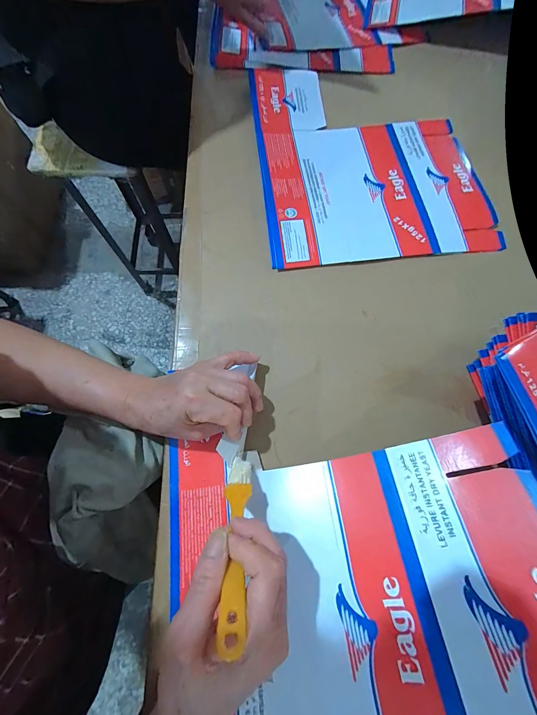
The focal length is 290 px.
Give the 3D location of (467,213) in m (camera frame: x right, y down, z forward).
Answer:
(0.258, -0.187, 0.381)

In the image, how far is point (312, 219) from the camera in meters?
0.373

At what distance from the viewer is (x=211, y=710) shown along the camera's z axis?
15.7cm

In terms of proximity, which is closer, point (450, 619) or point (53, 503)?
point (450, 619)

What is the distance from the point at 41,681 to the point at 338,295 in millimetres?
510

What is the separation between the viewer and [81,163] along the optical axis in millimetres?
607

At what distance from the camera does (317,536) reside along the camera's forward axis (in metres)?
0.250

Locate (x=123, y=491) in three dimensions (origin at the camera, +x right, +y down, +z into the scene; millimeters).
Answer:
(-142, 131, 288)

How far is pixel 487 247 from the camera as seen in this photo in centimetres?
37.0

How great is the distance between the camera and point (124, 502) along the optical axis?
0.946ft

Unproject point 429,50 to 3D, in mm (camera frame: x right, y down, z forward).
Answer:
(271, -517, 495)

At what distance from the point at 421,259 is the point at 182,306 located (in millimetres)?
296

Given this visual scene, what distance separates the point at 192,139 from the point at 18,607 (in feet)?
1.924

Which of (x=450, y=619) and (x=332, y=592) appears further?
(x=332, y=592)

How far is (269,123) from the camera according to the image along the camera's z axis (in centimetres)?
43.0

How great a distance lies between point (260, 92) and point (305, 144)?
0.390ft

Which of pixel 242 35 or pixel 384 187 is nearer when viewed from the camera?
pixel 384 187

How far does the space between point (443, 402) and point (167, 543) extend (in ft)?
0.986

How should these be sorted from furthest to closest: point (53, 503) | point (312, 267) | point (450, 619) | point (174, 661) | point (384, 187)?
point (384, 187), point (312, 267), point (53, 503), point (450, 619), point (174, 661)

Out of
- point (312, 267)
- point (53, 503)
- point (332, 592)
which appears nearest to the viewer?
point (332, 592)

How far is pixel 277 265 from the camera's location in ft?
1.177

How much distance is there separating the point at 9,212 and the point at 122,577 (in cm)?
118.9

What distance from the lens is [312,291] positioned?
0.355 meters
